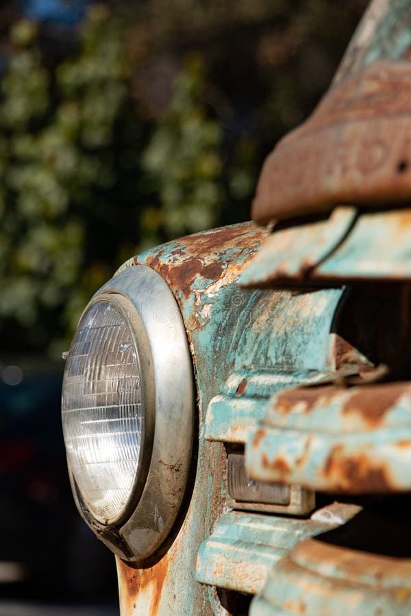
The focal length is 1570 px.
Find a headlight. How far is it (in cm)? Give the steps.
Position in the image: (129, 411)
Edges: (127, 557), (131, 267)
Span in pixels = sqrt((131 - 127)^2 + (557 - 267)^2) = 290 px
Physical span ≈ 22.5 cm
Depth = focal length * physical span / span in pixels = 1570 * 22.5 / 290 = 121.8 cm
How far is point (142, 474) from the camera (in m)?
1.189
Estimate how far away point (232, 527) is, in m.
1.115
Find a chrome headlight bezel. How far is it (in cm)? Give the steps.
Position in the image: (159, 415)
Edges: (146, 557), (155, 272)
Span in pixels = sqrt((155 - 146)^2 + (557 - 272)^2) = 285 px
Physical span ≈ 21.9 cm
Depth = focal length * physical span / span in pixels = 1570 * 21.9 / 285 = 120.6 cm
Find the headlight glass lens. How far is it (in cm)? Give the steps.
Position in the image: (103, 411)
Edges: (103, 300), (105, 521)
Span in pixels = sqrt((105 - 103)^2 + (521 - 300)^2) = 221 px
Physical span ≈ 17.5 cm
Depth = focal length * physical span / span in pixels = 1570 * 17.5 / 221 = 124.3 cm
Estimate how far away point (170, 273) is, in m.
1.257
